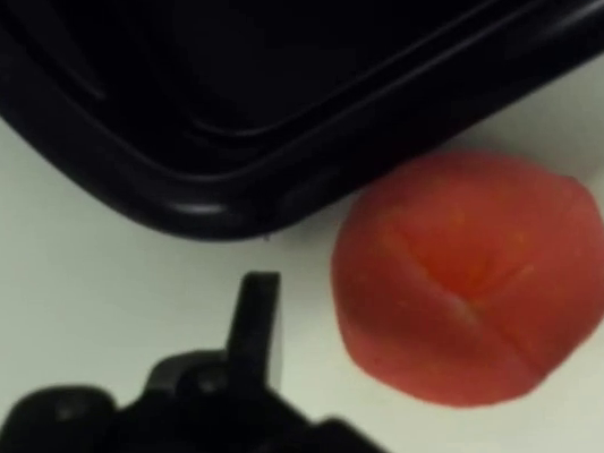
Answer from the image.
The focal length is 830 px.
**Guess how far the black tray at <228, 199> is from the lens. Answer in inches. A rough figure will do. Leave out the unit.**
6

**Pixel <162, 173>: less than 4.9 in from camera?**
No

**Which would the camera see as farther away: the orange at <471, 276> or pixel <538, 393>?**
pixel <538, 393>

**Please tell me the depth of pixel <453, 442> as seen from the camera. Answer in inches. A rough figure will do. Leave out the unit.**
8

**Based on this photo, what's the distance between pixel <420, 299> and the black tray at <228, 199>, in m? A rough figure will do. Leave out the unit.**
0.05

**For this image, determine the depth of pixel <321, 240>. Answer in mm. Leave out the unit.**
189

